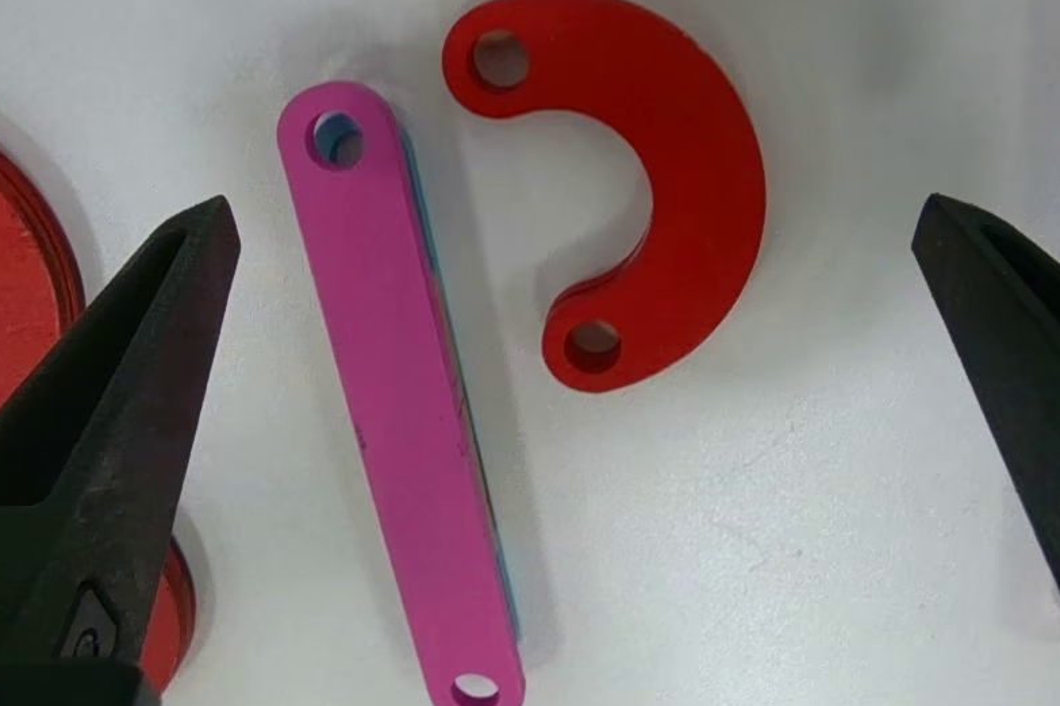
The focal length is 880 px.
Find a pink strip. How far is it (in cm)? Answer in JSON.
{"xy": [354, 202], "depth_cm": 14.4}
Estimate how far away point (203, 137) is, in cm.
15.5
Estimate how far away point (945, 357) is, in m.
0.152
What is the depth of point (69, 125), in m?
0.157
